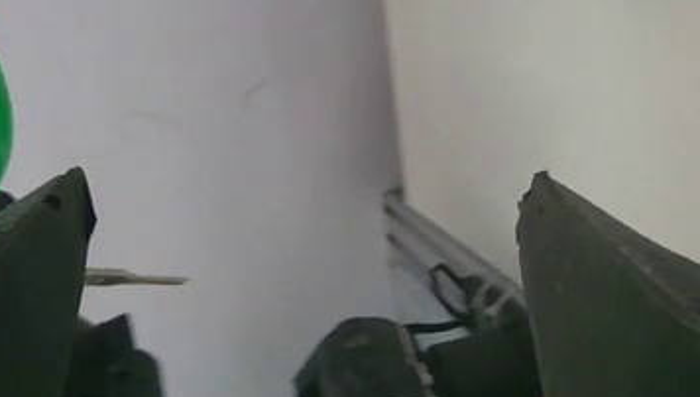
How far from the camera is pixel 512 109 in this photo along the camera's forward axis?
0.53 m

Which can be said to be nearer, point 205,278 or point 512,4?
point 512,4

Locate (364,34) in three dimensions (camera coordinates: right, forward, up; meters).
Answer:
(0.013, 0.803, 0.158)

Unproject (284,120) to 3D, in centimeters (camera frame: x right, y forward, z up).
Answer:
(-6.3, 80.5, 7.5)

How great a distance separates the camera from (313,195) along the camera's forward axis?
0.83 meters

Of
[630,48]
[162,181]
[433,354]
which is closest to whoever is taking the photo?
[630,48]

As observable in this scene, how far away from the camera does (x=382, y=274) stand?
0.87m

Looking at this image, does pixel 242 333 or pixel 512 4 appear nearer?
pixel 512 4

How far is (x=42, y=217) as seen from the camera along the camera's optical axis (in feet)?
0.39

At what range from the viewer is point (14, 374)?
0.11 m

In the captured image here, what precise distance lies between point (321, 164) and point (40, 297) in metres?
0.71

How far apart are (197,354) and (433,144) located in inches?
13.05

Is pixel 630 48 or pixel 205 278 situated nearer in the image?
pixel 630 48

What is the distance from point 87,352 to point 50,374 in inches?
13.96

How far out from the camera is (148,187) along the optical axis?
78.6 centimetres

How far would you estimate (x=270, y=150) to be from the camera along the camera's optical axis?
80.8 cm

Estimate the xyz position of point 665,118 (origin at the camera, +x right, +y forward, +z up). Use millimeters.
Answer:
(140, 381, 36)

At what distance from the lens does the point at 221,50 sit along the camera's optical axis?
77.0cm

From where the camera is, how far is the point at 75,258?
0.432 feet

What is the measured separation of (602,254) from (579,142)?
36.5cm

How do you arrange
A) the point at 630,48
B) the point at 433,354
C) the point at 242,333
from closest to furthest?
the point at 630,48, the point at 433,354, the point at 242,333

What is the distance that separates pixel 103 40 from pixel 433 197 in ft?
1.06

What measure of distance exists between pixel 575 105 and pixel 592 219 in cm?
35.0
